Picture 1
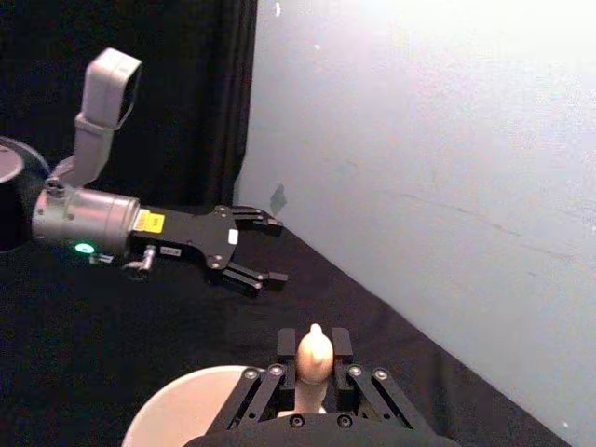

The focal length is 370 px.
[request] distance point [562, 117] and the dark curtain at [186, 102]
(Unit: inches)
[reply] ~31.2 inches
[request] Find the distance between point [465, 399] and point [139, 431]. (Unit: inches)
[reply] ~13.0 inches
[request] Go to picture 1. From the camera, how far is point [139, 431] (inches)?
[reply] ~8.7 inches
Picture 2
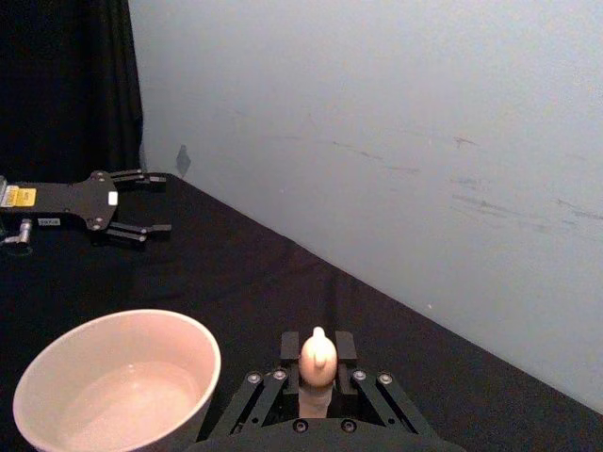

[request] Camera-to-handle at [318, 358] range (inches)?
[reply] ~5.7 inches
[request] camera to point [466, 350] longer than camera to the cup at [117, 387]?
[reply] Yes
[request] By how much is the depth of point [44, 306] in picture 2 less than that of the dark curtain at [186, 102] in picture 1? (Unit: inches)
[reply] 19.6 inches
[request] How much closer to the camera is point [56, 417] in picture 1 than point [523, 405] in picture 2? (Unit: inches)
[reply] 2.3 inches
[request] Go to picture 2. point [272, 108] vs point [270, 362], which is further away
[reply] Point [272, 108]
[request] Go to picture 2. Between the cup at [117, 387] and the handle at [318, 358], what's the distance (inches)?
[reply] ~9.5 inches
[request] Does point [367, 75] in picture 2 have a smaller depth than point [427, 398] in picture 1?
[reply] No
